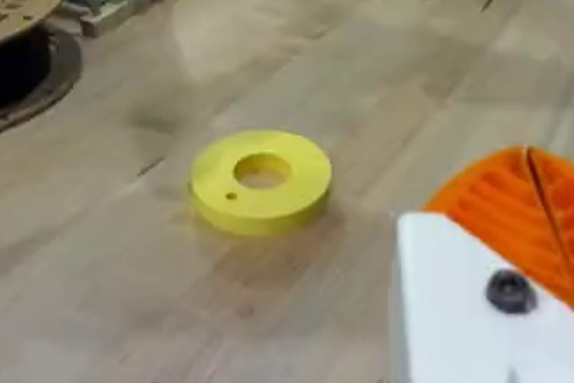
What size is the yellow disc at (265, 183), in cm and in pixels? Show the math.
Real size ≈ 8.5 cm
Endpoints: (191, 183), (328, 183)
Size in the image = 328 − 191 = 137 px
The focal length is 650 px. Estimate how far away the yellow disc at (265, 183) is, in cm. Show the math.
Distance from the camera = focal length × real size ÷ size in the image = 650 × 8.5 ÷ 137 = 40.3 cm
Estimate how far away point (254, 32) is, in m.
0.599
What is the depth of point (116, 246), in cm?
37.6
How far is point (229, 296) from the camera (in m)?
0.353
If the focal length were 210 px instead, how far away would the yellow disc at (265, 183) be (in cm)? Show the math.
Distance from the camera = focal length × real size ÷ size in the image = 210 × 8.5 ÷ 137 = 13.0 cm
